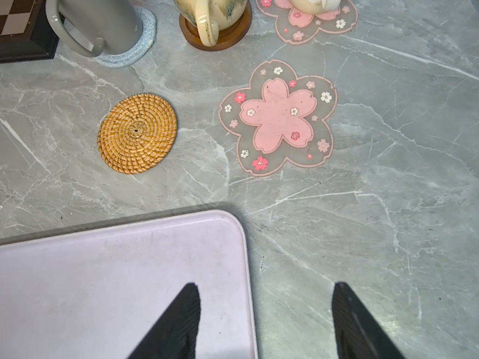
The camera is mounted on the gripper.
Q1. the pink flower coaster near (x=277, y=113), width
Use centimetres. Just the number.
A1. 14.5

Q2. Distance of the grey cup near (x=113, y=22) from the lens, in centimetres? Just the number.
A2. 33.6

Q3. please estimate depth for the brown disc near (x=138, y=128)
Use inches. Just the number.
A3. 13.2

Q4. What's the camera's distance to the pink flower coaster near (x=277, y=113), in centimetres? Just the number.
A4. 32.8

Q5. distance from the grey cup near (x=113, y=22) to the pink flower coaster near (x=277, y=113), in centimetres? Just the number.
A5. 24.7

